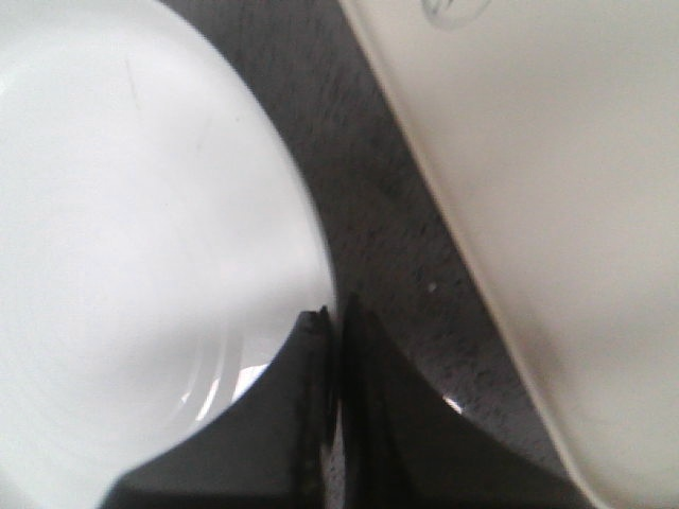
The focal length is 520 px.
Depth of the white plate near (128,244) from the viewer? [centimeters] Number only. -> 16.2
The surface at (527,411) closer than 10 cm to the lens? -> No.
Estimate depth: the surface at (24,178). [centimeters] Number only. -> 16.7
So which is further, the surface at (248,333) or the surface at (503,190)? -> surface at (503,190)
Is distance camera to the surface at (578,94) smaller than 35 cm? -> Yes.
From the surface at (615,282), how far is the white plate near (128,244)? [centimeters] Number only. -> 16.6
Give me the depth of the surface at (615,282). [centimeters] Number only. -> 18.7
